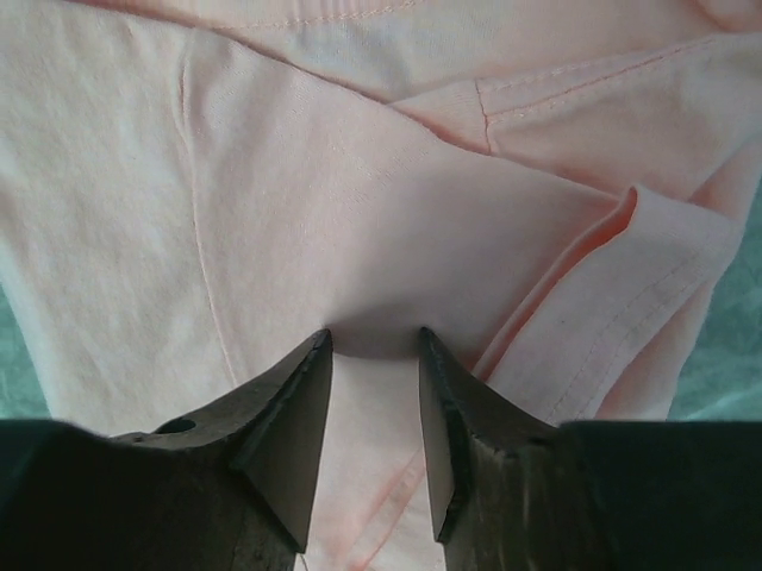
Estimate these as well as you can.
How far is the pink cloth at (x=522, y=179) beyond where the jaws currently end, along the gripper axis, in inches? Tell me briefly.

Looks like 0.9 inches.

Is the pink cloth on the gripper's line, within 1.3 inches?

No.

